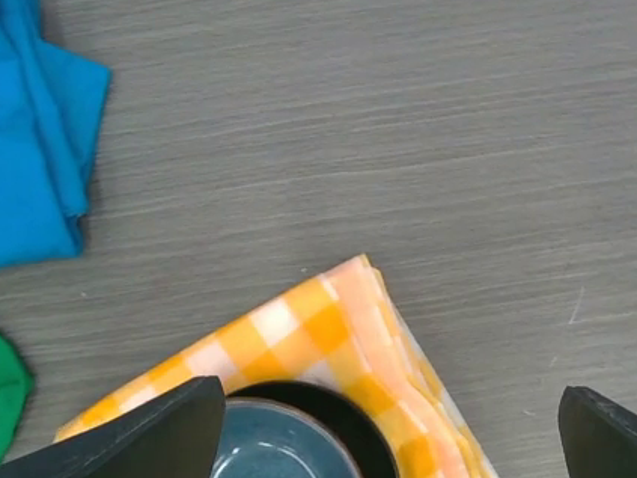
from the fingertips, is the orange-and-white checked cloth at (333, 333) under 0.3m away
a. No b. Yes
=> b. Yes
